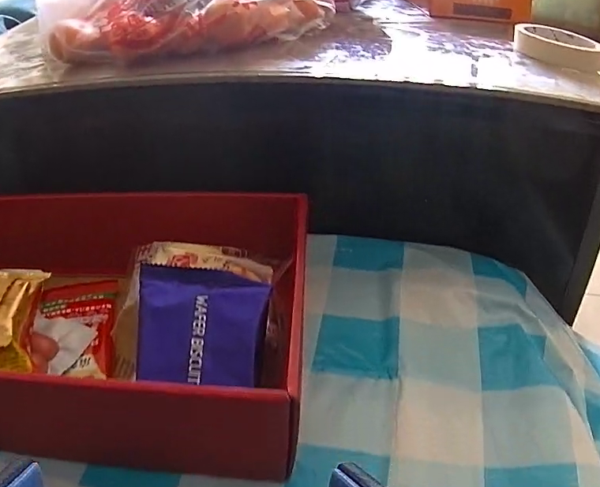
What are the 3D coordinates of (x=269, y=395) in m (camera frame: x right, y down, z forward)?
(-0.012, 0.065, 0.250)

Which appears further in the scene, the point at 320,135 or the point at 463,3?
the point at 463,3

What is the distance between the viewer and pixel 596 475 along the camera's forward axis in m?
0.28

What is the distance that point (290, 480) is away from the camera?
0.947ft

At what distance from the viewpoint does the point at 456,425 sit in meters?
0.32

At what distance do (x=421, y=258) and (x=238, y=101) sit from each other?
0.577 ft

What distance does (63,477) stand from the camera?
28.0cm

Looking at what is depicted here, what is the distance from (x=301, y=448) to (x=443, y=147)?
24.0cm

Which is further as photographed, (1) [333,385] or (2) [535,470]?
(1) [333,385]

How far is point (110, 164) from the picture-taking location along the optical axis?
17.38 inches

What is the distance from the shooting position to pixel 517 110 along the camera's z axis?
0.40 m

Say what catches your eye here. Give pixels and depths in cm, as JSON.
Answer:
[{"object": "checked cloth", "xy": [428, 342], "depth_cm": 37.4}]

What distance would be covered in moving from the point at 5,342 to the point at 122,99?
0.20 m

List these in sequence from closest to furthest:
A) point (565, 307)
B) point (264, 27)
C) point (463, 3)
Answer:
1. point (264, 27)
2. point (565, 307)
3. point (463, 3)

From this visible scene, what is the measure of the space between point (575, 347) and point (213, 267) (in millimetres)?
257

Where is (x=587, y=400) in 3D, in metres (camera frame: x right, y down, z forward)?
(0.189, 0.091, 0.339)

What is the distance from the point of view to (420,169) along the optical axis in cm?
43.5

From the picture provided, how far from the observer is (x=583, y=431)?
0.30 m
